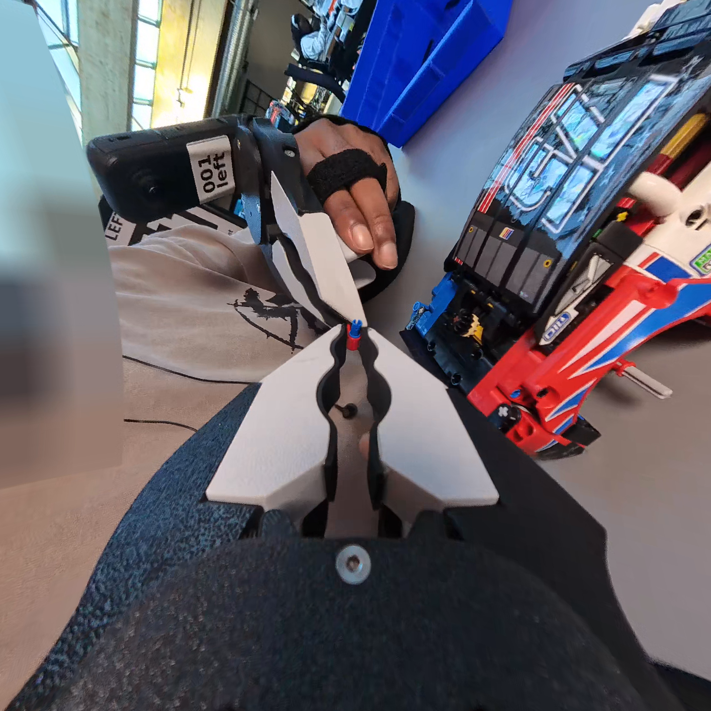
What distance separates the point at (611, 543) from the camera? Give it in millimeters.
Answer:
~121 mm
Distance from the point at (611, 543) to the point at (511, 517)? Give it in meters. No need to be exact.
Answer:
~0.10 m
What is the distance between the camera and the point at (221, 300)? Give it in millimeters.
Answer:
~324 mm
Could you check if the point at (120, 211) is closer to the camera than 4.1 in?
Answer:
no
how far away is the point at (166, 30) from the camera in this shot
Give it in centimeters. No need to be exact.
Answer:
~464 cm
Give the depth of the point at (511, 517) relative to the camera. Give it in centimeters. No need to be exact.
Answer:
~6 cm
